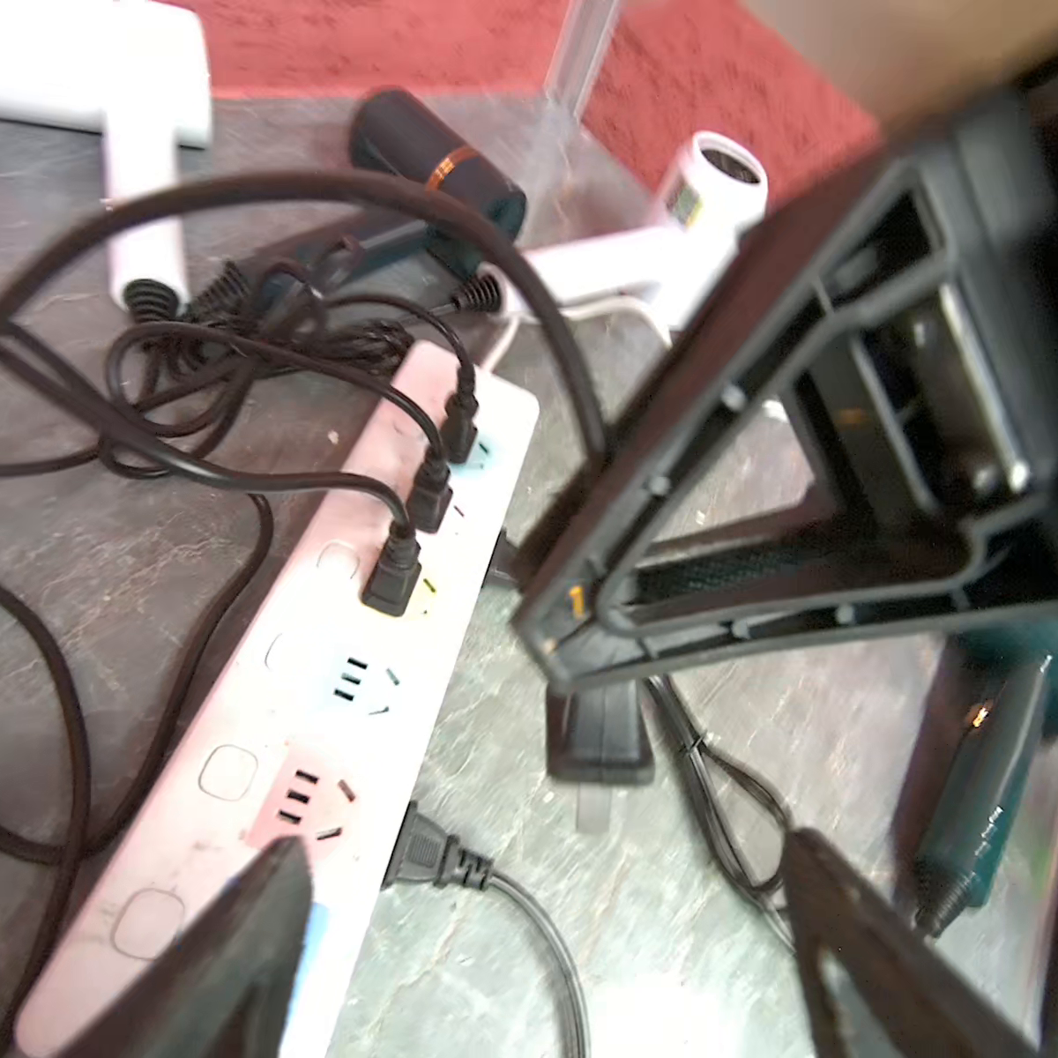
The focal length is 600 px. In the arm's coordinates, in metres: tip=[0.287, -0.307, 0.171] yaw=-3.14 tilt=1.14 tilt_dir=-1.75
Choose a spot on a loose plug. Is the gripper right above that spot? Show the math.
Loose plug: at (428, 857)
Spot straight below the gripper: (382, 937)
Error right in the image ≈ 0.010 m
Error up in the image ≈ 0.021 m
Image right, in the arm's axes = (cos(yaw), sin(yaw)) = (cos(-3.14), sin(-3.14)) = (-1.000, -0.002)
Image up, in the arm's axes = (-sin(yaw), cos(yaw)) = (0.002, -1.000)
Move = error right × image right + error up × image up = 0.010 × (-1.000, -0.002) + 0.021 × (0.002, -1.000) = (-0.010, -0.021) m
New position = tip + move = (0.287, -0.307) + (-0.010, -0.021) = (0.277, -0.328) m
Distance to move = √((-0.010)² + (-0.021)²) = 0.023 m
Lined up (within 0.02 m)? 0.023 ≥ 0.02, so no
